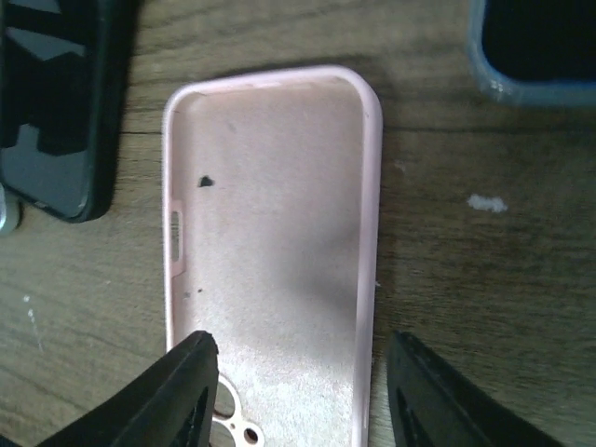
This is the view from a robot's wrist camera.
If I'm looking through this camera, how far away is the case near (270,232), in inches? 5.0
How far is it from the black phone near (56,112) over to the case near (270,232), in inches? 4.4
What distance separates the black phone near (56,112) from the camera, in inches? 6.1
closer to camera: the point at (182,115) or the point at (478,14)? point at (478,14)
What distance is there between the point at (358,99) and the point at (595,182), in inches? 2.6
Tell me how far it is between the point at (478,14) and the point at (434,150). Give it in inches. 1.3
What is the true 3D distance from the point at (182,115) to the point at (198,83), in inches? 0.5
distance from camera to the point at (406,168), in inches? 4.2
